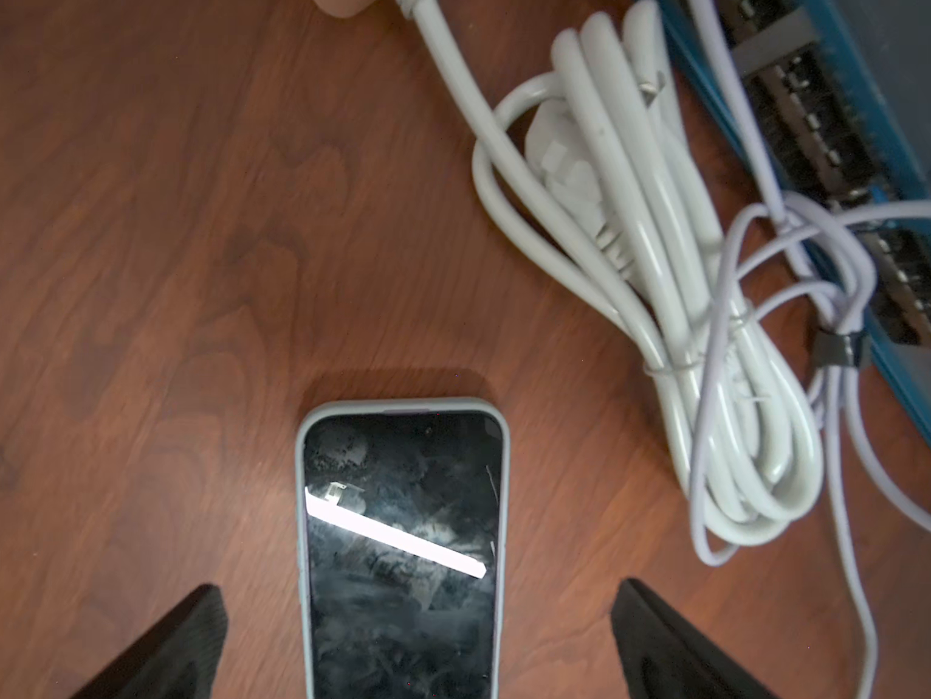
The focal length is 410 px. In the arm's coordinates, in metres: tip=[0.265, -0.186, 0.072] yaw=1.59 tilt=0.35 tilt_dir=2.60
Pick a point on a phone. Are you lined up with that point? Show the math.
Phone: at (401, 466)
Going straight down, the gripper lands at: (398, 486)
Gap right in the image ≈ 0.002 m
Gap up in the image ≈ 0.006 m
Image right, in the arm's axes = (cos(yaw), sin(yaw)) = (cos(1.59), sin(1.59)) = (-0.019, 1.000)
Image up, in the arm's axes = (-sin(yaw), cos(yaw)) = (-1.000, -0.019)
Move = gap right × image right + gap up × image up = 0.002 × (-0.019, 1.000) + 0.006 × (-1.000, -0.019) = (-0.006, 0.002) m
Target = tip + move = (0.265, -0.186) + (-0.006, 0.002) = (0.259, -0.184) m
Distance to move = √((-0.006)² + 0.002²) = 0.006 m
Lined up (within 0.02 m)? 0.006 < 0.02, so yes
